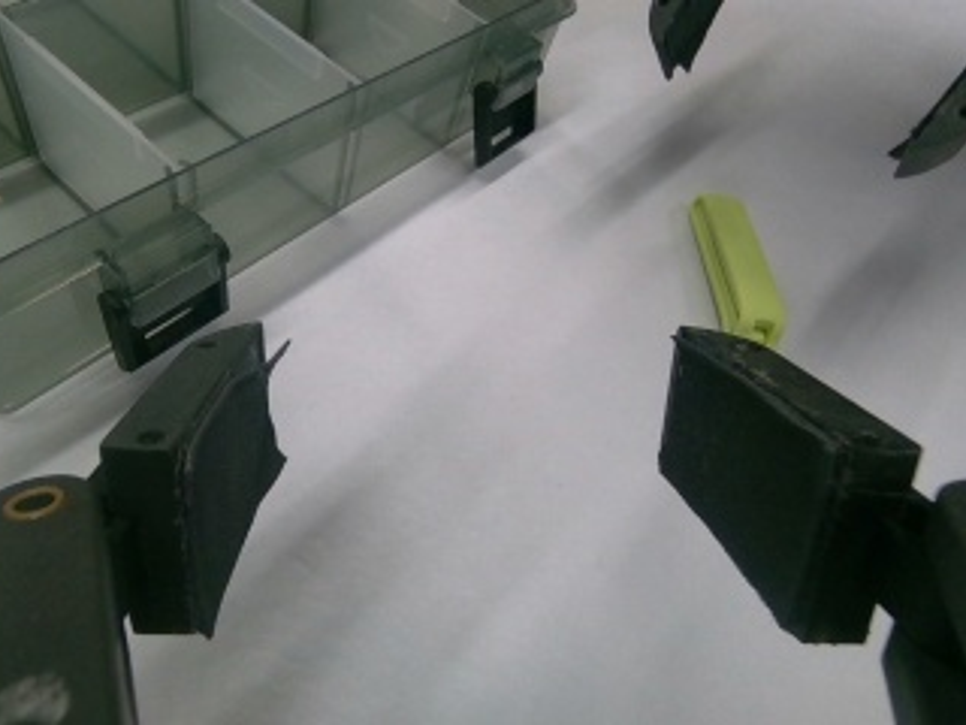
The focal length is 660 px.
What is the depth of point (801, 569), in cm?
6.4
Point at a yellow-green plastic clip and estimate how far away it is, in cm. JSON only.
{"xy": [747, 294], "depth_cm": 17.9}
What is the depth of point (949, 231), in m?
0.236
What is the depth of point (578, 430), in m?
0.159
